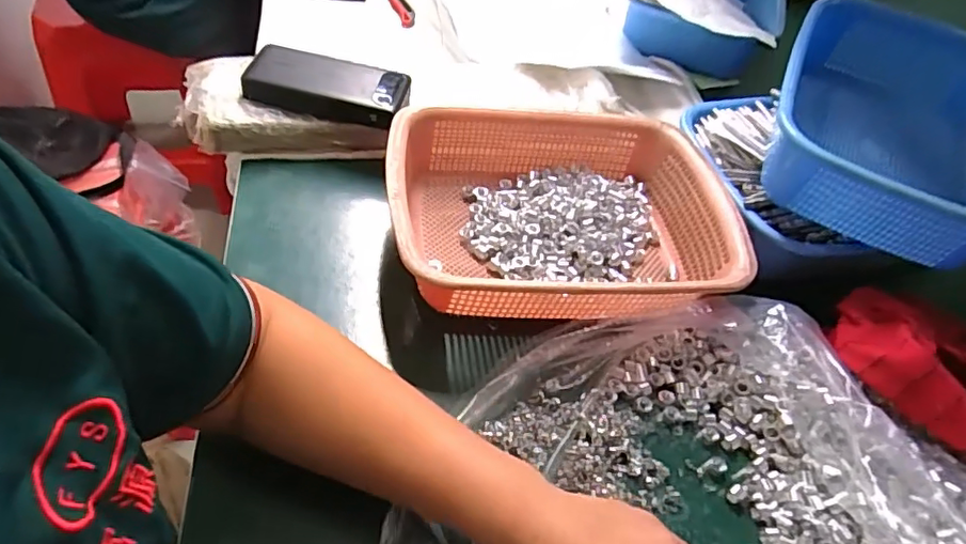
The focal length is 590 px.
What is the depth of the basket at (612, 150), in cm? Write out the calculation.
Edges: (390, 217), (748, 231)
Actual size ≈ 31.3 cm
Apparent size = √((748 − 390)² + (231 − 217)²) = 358 px
Depth = focal length × actual size / apparent size = 590 × 31.3 / 358 = 51.6 cm
